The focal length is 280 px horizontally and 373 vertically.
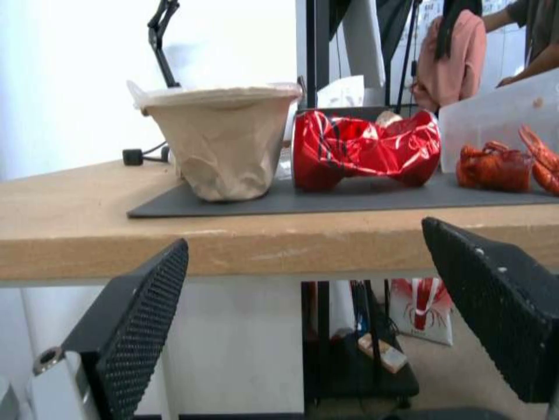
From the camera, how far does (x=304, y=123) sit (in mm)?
246

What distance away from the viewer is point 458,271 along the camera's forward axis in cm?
9.6

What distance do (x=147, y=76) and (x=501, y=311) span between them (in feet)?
2.92

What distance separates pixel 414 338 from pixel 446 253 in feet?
4.77

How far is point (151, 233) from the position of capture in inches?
6.96

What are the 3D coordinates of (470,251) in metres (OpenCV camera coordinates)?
(0.059, 0.009, 0.090)

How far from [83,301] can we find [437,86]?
1.95 metres

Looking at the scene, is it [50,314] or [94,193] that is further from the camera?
[50,314]

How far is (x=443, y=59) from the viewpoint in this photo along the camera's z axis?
66.67 inches

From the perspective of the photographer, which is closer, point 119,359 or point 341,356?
point 119,359

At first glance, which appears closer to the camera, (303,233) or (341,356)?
(303,233)

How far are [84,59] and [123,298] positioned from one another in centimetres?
93.4

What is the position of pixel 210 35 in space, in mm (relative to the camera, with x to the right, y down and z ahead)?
(-193, -360, 764)

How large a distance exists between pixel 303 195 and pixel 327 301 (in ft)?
2.71

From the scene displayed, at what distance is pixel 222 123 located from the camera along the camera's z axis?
7.36 inches

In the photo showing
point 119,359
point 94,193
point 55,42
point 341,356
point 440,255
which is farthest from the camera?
point 341,356

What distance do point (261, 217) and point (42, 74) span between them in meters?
0.94

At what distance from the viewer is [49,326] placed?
3.017 ft

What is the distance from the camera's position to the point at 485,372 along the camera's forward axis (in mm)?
1163

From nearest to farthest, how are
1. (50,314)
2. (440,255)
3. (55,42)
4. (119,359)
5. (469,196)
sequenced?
(119,359)
(440,255)
(469,196)
(55,42)
(50,314)

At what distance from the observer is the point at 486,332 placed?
0.274ft

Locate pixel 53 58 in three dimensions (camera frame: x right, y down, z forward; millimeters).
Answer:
(-639, -327, 785)

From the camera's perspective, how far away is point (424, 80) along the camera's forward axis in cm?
181.6
